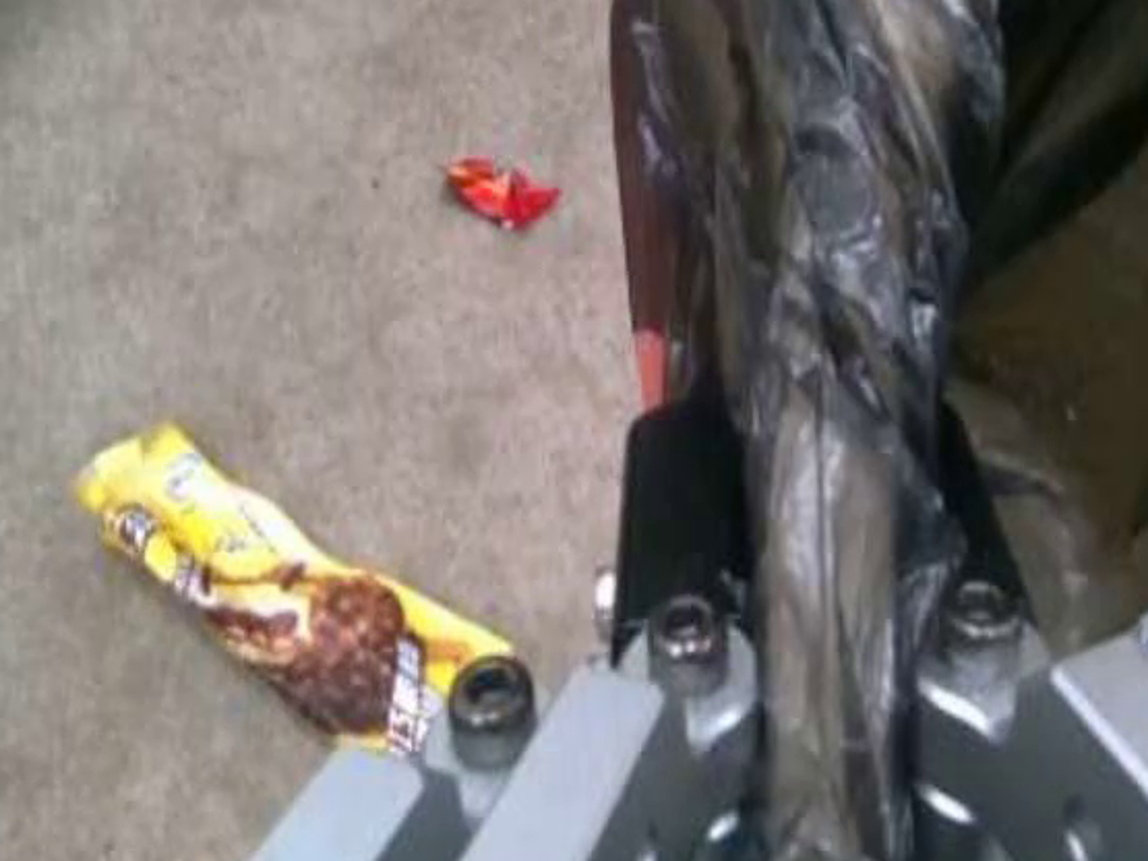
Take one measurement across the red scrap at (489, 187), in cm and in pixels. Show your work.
Actual span ≈ 6.7 cm
Endpoints: (447, 166), (545, 215)
Span in pixels = √((545 - 447)² + (215 - 166)²) = 110 px
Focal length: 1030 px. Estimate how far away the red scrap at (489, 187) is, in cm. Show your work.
Distance from the camera = focal length · actual span / span in pixels = 1030 · 6.7 / 110 = 62.7 cm
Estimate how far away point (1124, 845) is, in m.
0.08
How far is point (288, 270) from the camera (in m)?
0.58
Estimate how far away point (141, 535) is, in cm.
46.6
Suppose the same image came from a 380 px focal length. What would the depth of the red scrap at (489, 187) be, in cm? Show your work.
Distance from the camera = focal length · actual span / span in pixels = 380 · 6.7 / 110 = 23.1 cm
